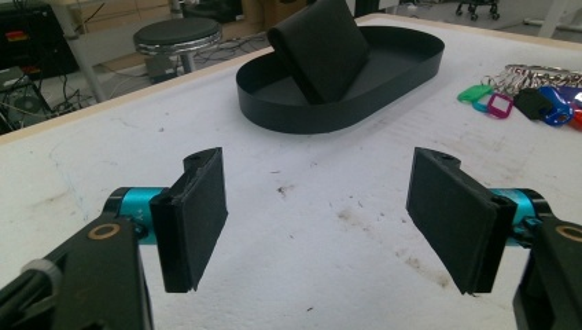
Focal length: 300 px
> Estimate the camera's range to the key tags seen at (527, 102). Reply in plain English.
In camera coordinates, the key tags seen at (527, 102) has a depth of 295 millimeters.
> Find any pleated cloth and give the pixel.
I can't tell, because I don't see any pleated cloth.
